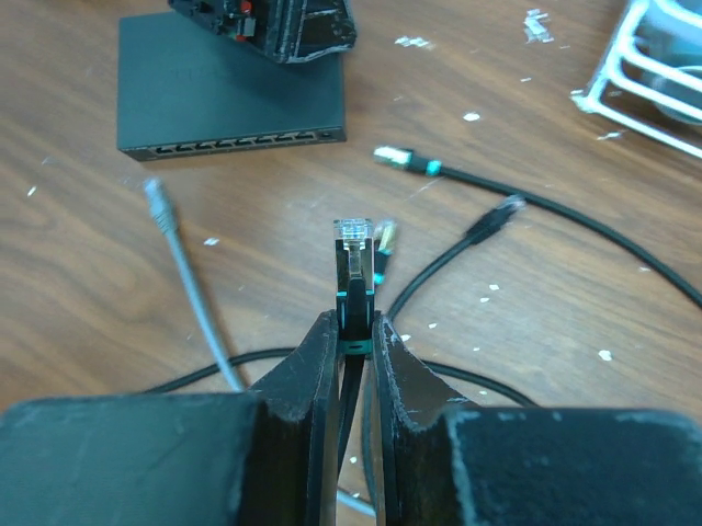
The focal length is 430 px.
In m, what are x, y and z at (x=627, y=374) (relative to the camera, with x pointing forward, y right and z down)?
(0.272, 0.171, 0.067)

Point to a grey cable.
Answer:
(165, 214)

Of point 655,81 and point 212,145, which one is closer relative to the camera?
point 655,81

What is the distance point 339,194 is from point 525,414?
278 mm

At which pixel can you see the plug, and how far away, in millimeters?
(353, 243), 130 millimeters

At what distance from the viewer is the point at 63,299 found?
0.313 metres

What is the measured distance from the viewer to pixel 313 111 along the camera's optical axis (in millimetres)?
291

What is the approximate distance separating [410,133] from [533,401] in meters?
0.198

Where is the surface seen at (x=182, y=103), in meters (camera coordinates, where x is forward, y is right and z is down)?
(0.298, -0.123, -0.116)

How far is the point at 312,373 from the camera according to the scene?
9.4 cm

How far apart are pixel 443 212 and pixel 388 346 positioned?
0.197m

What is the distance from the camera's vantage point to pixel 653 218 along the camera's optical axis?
281mm

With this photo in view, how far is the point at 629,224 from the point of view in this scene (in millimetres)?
282

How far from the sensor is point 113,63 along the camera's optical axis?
332mm

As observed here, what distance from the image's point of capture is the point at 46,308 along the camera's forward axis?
1.027ft

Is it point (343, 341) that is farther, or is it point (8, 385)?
point (8, 385)

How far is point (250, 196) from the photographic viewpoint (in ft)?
1.013

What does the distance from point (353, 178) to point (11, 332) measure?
10.84 inches

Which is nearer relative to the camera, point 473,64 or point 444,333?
point 444,333
